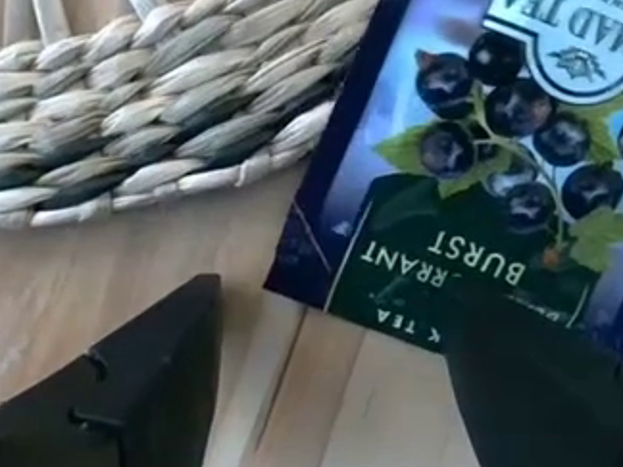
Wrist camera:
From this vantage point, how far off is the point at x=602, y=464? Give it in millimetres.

Around 66 millimetres

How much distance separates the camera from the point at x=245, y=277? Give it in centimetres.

Around 11.1 centimetres

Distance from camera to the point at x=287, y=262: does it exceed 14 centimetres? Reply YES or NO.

NO

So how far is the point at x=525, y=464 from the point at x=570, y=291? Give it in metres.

Around 0.034 metres

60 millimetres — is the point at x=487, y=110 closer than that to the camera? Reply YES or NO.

NO

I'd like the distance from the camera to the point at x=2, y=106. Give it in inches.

Around 4.0 inches

